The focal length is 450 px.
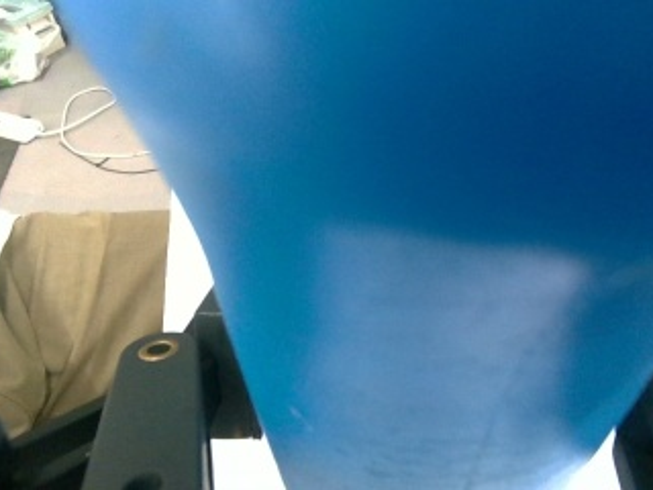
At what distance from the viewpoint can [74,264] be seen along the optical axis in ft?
1.119

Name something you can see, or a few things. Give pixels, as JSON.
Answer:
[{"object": "bottle", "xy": [445, 205]}]

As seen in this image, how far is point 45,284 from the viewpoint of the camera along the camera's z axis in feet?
1.077

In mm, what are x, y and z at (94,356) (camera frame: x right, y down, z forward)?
(-170, 82, 335)

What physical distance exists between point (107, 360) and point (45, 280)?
0.072 meters

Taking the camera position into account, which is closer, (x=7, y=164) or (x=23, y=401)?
(x=23, y=401)

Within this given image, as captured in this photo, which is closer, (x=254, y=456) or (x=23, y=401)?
(x=254, y=456)

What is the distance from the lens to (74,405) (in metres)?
0.332

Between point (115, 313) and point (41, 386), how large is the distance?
0.065 meters

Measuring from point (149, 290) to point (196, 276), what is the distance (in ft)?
0.549

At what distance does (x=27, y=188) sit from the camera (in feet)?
4.274

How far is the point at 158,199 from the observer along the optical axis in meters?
1.243

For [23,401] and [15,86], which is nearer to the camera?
[23,401]

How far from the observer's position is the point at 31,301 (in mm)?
321

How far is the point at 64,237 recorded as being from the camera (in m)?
0.348

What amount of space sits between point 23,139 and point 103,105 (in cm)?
27.7

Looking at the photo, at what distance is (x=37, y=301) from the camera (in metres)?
0.322

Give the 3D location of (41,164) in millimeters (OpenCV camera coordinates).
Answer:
(-862, -245, 1382)
